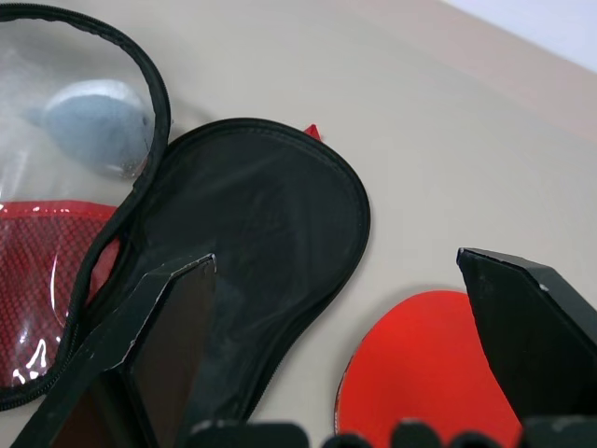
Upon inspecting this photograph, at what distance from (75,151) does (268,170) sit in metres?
0.149

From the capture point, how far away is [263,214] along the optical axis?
0.940 ft

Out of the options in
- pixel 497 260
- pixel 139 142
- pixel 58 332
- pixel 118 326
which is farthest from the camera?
pixel 139 142

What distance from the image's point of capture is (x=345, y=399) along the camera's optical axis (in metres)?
0.218

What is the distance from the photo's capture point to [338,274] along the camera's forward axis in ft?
0.881

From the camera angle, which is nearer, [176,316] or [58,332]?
[176,316]

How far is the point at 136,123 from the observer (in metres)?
0.271

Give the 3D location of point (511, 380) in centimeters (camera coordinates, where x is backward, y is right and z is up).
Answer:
(-7.9, 4.7, -3.4)

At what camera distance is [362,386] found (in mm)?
224

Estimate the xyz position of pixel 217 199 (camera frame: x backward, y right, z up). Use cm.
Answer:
(-28.7, -5.9, 1.9)

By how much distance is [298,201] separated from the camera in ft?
0.980

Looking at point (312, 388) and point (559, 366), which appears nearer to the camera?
point (559, 366)

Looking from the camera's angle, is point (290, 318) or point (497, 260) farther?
point (290, 318)

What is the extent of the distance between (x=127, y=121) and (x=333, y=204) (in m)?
0.169

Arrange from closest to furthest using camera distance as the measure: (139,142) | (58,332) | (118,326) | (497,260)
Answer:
(118,326) < (497,260) < (58,332) < (139,142)

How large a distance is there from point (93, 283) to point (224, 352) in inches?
3.65

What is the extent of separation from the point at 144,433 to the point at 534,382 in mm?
73

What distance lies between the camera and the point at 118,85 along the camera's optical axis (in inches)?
10.46

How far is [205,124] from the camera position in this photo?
0.338m

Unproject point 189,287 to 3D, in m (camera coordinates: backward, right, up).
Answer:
(-0.083, -0.023, -0.014)

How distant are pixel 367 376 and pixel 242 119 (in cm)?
23.6

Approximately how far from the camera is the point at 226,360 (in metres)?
0.222

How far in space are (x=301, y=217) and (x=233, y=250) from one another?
0.061 meters
